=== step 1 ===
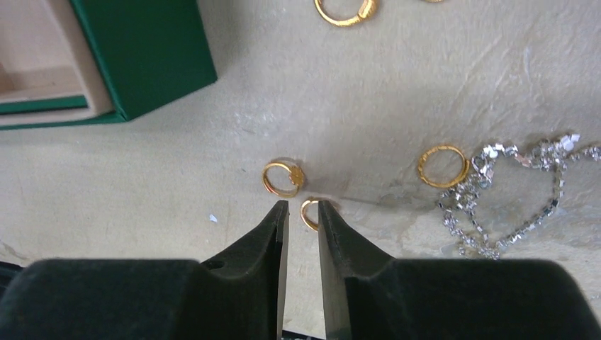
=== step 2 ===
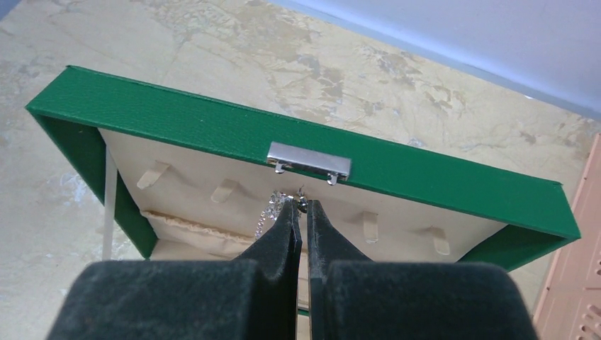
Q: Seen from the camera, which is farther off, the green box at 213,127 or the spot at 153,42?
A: The spot at 153,42
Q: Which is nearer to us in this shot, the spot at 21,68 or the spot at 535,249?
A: The spot at 535,249
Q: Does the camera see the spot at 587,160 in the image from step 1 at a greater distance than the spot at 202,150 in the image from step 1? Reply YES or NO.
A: NO
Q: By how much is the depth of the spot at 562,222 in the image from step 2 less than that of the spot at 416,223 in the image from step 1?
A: 29 millimetres
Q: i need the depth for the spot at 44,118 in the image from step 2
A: 125 millimetres
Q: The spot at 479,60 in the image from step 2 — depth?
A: 439 millimetres
